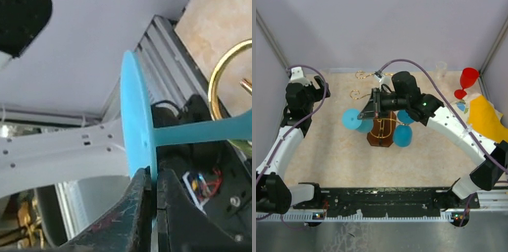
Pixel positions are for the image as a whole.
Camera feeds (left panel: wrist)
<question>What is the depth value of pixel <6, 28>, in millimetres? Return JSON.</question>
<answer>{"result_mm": 278}</answer>
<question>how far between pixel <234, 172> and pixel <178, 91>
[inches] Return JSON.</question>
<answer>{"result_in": 7.7}</answer>
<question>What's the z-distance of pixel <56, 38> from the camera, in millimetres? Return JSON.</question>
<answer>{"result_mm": 722}</answer>
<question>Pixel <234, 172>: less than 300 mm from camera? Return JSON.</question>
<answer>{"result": false}</answer>
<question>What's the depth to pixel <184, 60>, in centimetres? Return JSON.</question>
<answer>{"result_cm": 65.9}</answer>
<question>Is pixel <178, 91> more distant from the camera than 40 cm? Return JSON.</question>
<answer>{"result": true}</answer>
